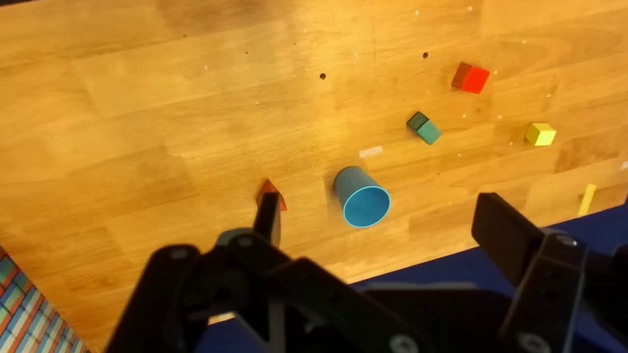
Compute the depth of the cup in camera coordinates.
Answer: Close to 22.8in.
What would you say the width of the cup is?
Answer: 4.1in
